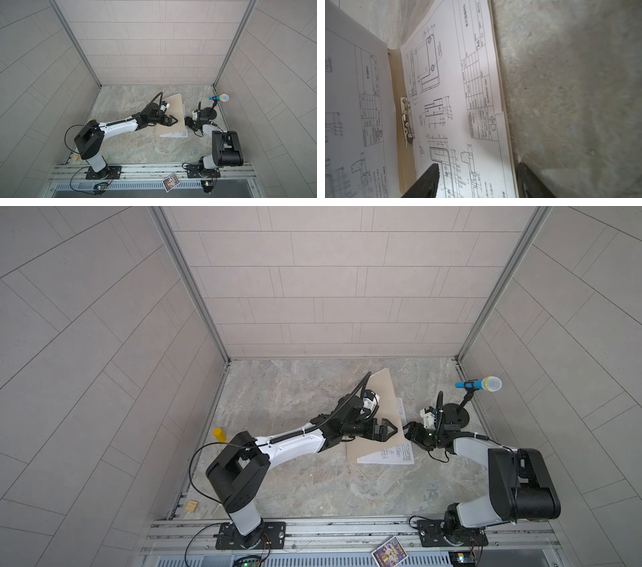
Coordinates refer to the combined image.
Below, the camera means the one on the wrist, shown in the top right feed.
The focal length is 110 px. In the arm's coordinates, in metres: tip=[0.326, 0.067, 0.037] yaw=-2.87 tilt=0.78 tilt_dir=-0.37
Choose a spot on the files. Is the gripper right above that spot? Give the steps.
Files: at (453, 86)
Going straight down, the gripper lands at: (492, 156)
Offset right in the picture ≈ -0.057 m
Offset up in the picture ≈ 0.071 m
Picture right, in the arm's axes = (cos(yaw), sin(yaw)) = (cos(-2.87), sin(-2.87)) = (-0.963, -0.268)
Picture up, in the arm's axes = (-sin(yaw), cos(yaw)) = (0.268, -0.963)
Move = offset right × picture right + offset up × picture up = -0.057 × (-0.963, -0.268) + 0.071 × (0.268, -0.963) = (0.074, -0.053) m
New position = tip + move = (0.326, 0.067) + (0.074, -0.053) = (0.400, 0.014) m
Length of the move = √(0.074² + (-0.053)²) = 0.091 m
Lined up (within 0.02 m)? 0.091 ≥ 0.02, so no
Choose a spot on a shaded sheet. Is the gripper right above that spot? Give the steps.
Shaded sheet: at (351, 86)
Going straight down, the gripper lands at: (492, 156)
Offset right in the picture ≈ -0.157 m
Offset up in the picture ≈ 0.072 m
Picture right, in the arm's axes = (cos(yaw), sin(yaw)) = (cos(-2.87), sin(-2.87)) = (-0.963, -0.268)
Picture up, in the arm's axes = (-sin(yaw), cos(yaw)) = (0.268, -0.963)
Move = offset right × picture right + offset up × picture up = -0.157 × (-0.963, -0.268) + 0.072 × (0.268, -0.963) = (0.170, -0.027) m
New position = tip + move = (0.326, 0.067) + (0.170, -0.027) = (0.496, 0.040) m
Length of the move = √(0.170² + (-0.027)²) = 0.172 m
Lined up (within 0.02 m)? 0.172 ≥ 0.02, so no
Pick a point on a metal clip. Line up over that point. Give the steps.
Metal clip: at (407, 120)
Going straight down, the gripper lands at: (492, 156)
Offset right in the picture ≈ -0.204 m
Offset up in the picture ≈ 0.015 m
Picture right, in the arm's axes = (cos(yaw), sin(yaw)) = (cos(-2.87), sin(-2.87)) = (-0.963, -0.268)
Picture up, in the arm's axes = (-sin(yaw), cos(yaw)) = (0.268, -0.963)
Move = offset right × picture right + offset up × picture up = -0.204 × (-0.963, -0.268) + 0.015 × (0.268, -0.963) = (0.200, 0.040) m
New position = tip + move = (0.326, 0.067) + (0.200, 0.040) = (0.526, 0.107) m
Length of the move = √(0.200² + 0.040²) = 0.204 m
Already lined up (within 0.02 m)? 0.204 ≥ 0.02, so no
